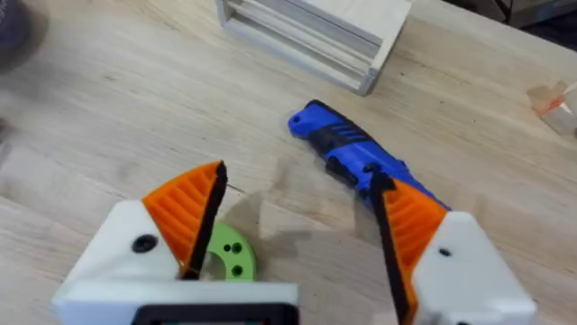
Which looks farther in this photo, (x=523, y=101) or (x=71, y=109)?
(x=523, y=101)

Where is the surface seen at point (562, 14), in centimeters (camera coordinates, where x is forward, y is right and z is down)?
(151.9, 124.2, -65.8)

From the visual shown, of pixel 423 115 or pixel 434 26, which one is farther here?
pixel 434 26

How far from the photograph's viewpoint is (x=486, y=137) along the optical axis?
0.360 metres

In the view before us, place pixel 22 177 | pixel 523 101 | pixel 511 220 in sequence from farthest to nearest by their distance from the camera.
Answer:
1. pixel 523 101
2. pixel 511 220
3. pixel 22 177

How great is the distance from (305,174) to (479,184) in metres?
0.183

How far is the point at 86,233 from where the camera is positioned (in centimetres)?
30.1

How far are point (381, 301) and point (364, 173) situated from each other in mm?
119

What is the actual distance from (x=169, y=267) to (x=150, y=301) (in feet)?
0.064

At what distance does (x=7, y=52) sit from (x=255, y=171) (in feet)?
0.928

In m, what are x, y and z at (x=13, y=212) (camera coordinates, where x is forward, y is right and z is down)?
(0.302, -0.256, 0.051)

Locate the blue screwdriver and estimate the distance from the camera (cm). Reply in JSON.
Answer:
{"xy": [361, 157], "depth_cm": 30.2}

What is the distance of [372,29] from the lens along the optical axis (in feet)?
1.065

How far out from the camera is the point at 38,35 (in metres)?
0.356

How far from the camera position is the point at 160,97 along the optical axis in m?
0.346

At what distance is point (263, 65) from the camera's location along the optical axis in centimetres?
36.6

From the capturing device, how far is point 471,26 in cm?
40.2

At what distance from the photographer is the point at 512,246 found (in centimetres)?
32.7
